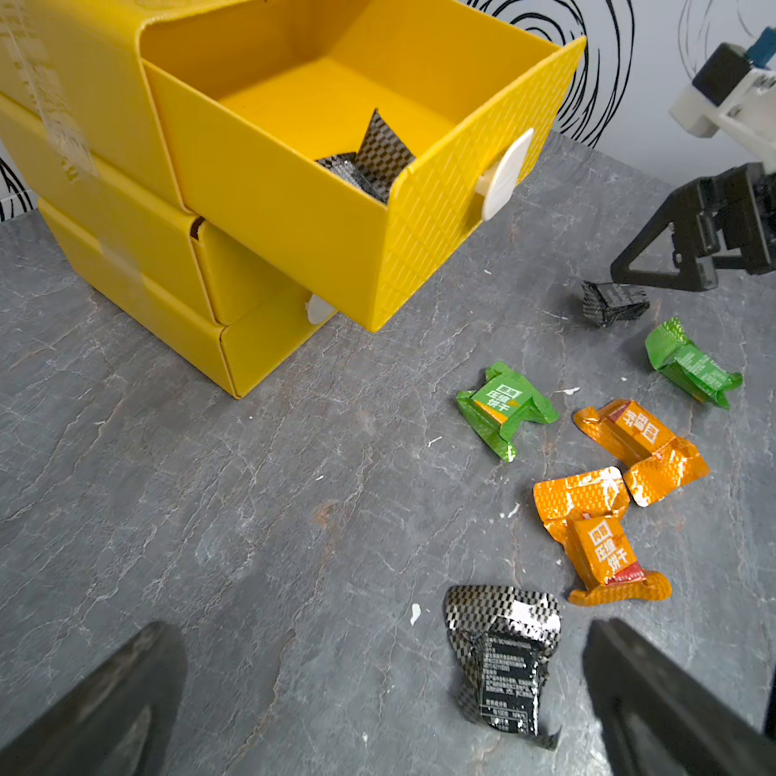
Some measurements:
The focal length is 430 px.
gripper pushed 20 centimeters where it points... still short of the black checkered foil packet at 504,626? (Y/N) N
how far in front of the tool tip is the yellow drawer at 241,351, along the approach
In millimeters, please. approx. 219 millimeters
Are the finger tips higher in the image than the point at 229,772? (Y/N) Y
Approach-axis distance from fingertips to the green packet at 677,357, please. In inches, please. approx. 11.7 inches
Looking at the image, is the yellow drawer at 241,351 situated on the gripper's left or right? left
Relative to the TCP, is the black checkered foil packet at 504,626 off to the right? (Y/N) Y
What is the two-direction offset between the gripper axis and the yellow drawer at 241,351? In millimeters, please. left: 97 millimeters and down: 25 millimeters
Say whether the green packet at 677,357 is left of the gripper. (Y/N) N
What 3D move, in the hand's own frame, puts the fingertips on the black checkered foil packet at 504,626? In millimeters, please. right: 73 millimeters, down: 145 millimeters and forward: 109 millimeters
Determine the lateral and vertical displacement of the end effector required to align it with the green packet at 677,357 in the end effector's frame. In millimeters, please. right: 265 millimeters and down: 61 millimeters
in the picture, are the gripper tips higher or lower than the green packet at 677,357 lower
